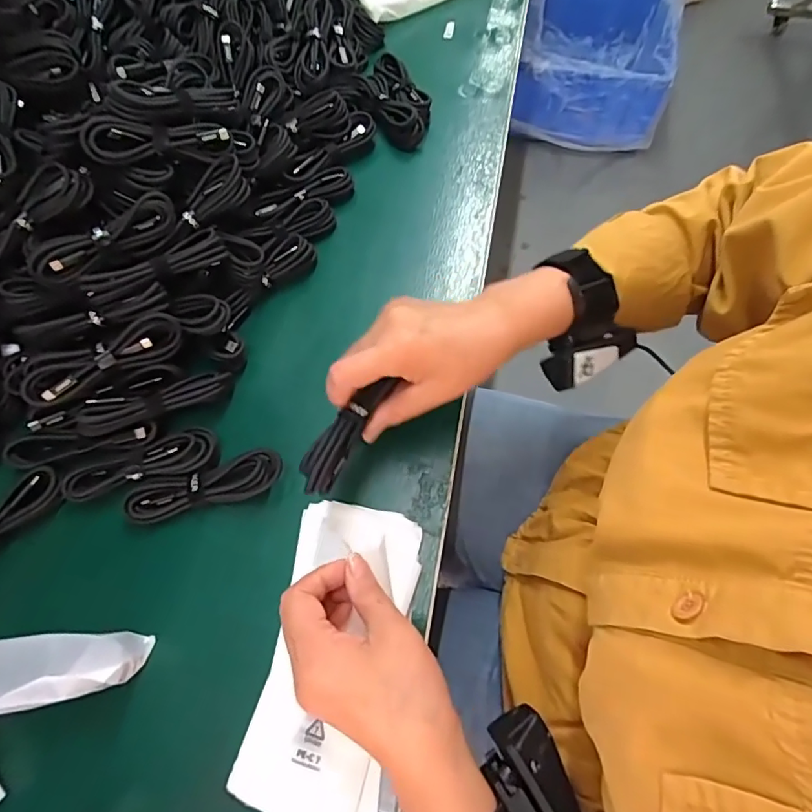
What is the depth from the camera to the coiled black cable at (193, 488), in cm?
37.7
